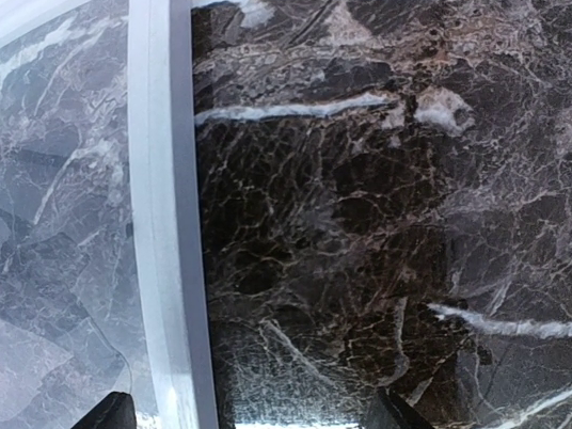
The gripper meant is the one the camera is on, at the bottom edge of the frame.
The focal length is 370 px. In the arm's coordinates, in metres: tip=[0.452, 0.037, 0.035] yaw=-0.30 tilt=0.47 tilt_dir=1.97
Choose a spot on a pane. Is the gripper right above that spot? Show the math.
Pane: pixel (31, 331)
Going straight down, the gripper lands at: (271, 381)
Gap right in the image: about -0.118 m
Gap up in the image: about -0.003 m
Image right, in the arm's axes = (cos(yaw), sin(yaw)) = (cos(-0.30), sin(-0.30)) = (0.955, -0.296)
Image up, in the arm's axes = (-sin(yaw), cos(yaw)) = (0.296, 0.955)
Move = gap right * image right + gap up * image up = -0.118 * (0.955, -0.296) + (-0.003) * (0.296, 0.955) = (-0.114, 0.032) m
Goal = tip + move = (0.452, 0.037) + (-0.114, 0.032) = (0.338, 0.069) m
Distance to move = sqrt((-0.114)^2 + 0.032^2) = 0.118 m
Lined up (within 0.02 m)? 0.118 >= 0.02, so no
